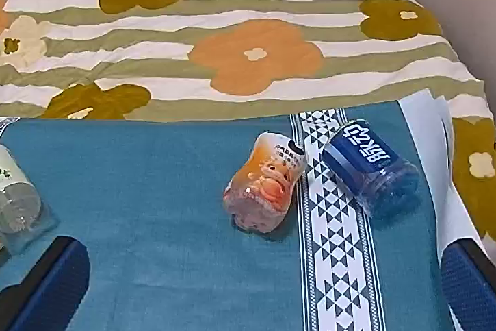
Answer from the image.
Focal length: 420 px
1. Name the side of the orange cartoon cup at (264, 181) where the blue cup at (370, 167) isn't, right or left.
Left.
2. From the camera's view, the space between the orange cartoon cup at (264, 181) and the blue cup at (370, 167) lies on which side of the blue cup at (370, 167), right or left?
Left.
